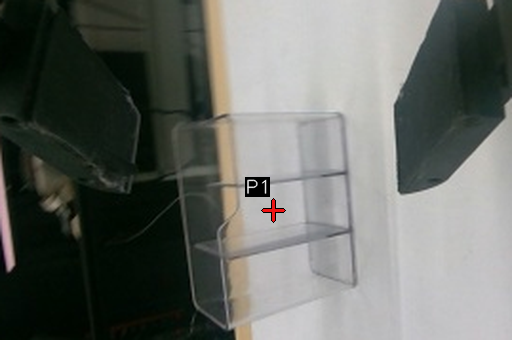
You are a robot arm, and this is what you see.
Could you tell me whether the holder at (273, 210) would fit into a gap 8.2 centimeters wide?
No
